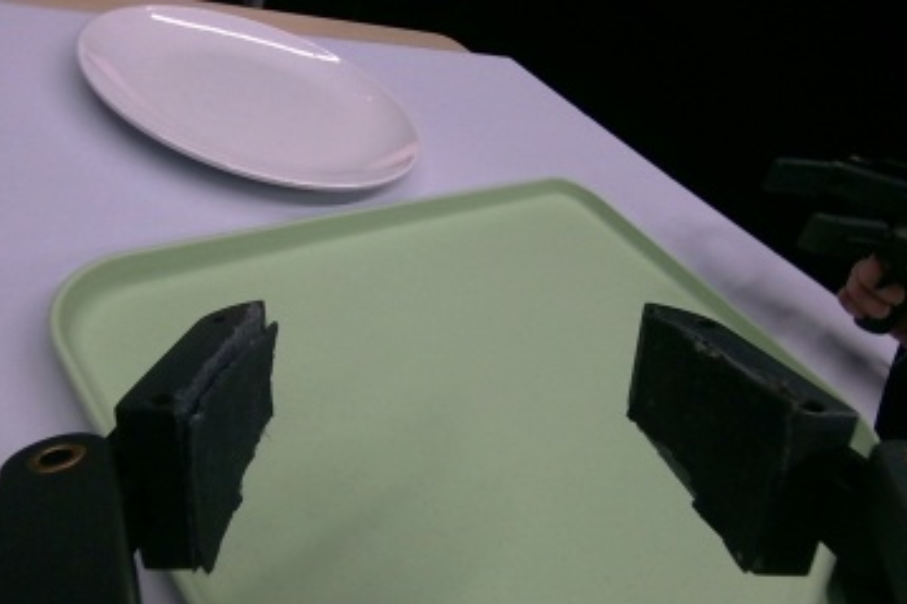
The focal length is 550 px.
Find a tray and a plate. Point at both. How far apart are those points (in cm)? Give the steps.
Tray: at (461, 483), depth ~ 20.8 cm
Plate: at (223, 84), depth ~ 34.9 cm
Gap across the image ~ 24.9 cm
Depth gap = 34.9 - 20.8 = 14.1 cm
Straight-line distance = sqrt(gap across the image**2 + depth gap**2) = sqrt(24.9**2 + 14.1**2) = 28.6 cm
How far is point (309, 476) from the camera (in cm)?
18.5
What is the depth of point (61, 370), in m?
0.182
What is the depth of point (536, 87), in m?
0.635
